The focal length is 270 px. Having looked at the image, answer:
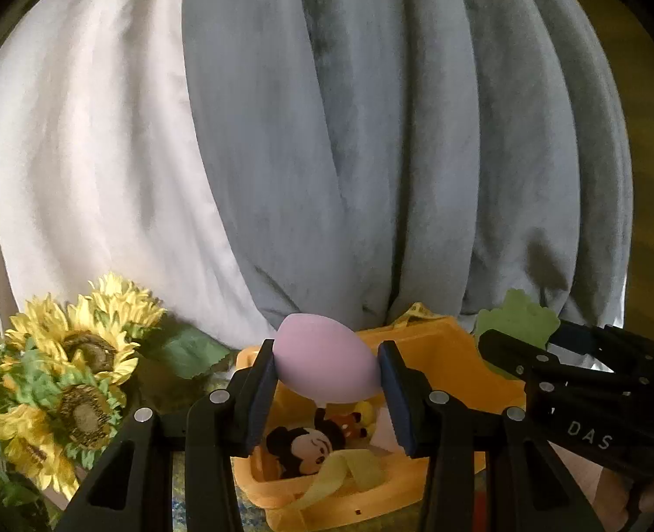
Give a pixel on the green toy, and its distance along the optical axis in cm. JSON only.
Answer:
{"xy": [524, 320], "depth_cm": 12.6}

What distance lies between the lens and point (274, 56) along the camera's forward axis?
0.20m

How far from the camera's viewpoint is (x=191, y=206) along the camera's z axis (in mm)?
310

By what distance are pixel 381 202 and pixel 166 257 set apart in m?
0.26

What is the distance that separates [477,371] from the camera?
270mm

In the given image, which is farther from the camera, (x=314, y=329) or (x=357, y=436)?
(x=357, y=436)

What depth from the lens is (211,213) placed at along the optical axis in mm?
332

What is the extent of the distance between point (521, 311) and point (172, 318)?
35.4 cm

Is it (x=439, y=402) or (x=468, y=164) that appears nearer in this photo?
(x=439, y=402)

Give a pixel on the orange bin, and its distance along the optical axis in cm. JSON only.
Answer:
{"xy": [472, 375], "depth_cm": 27.9}

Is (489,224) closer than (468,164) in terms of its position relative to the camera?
No

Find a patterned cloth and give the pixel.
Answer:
(253,526)

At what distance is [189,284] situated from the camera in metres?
0.30

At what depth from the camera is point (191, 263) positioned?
0.30m

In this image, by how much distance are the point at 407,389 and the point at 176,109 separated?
370mm

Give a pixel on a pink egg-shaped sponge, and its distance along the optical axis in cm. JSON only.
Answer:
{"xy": [326, 362], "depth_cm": 10.3}

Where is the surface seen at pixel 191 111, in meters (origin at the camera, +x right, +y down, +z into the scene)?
(-0.171, -0.197, 0.266)

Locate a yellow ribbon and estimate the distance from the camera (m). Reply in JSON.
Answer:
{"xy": [350, 468], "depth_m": 0.145}

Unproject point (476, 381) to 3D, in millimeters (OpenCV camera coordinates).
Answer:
(185, 141, 271)

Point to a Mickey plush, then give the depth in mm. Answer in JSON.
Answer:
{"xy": [306, 447], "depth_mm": 241}

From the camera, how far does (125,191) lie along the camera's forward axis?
0.727ft

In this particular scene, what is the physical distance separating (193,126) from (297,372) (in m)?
0.32

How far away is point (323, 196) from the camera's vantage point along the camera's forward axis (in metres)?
0.26
